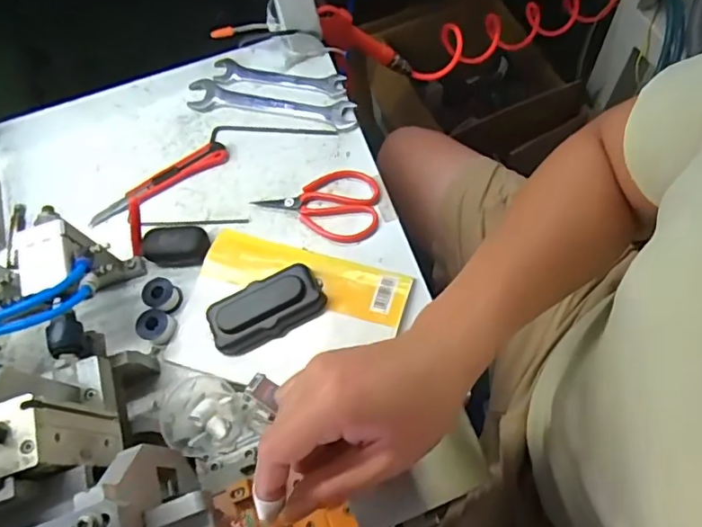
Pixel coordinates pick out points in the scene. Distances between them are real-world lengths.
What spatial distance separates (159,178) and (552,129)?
72.1cm

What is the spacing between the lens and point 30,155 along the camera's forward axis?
2.099 ft

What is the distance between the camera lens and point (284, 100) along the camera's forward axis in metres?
0.623

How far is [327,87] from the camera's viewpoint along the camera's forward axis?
2.047 feet

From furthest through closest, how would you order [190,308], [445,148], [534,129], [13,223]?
[534,129], [445,148], [13,223], [190,308]

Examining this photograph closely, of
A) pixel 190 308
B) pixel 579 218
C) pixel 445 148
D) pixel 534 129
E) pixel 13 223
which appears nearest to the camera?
pixel 579 218

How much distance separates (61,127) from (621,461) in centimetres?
65.8

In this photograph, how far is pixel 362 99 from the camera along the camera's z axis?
1.150 metres

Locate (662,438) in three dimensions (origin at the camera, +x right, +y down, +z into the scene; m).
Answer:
(0.165, 0.093, 0.271)

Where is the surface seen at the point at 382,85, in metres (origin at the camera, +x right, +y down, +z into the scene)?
(0.068, -0.370, 1.120)

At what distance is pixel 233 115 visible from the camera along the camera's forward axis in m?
0.630

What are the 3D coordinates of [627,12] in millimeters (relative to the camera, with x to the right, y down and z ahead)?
(486, -442, 900)

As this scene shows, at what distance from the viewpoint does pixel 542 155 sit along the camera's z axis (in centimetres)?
99.8

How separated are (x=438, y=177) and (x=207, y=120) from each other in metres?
0.281

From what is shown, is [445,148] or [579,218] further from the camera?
[445,148]

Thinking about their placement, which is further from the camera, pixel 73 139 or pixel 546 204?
pixel 73 139

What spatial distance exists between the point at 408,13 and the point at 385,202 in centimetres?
63.1

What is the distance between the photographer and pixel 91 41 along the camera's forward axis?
1.502 m

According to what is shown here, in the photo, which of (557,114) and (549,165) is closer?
(549,165)

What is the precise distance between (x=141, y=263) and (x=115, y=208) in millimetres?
75

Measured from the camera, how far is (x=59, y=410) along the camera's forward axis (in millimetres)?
351

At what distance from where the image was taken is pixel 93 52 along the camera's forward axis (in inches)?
60.29
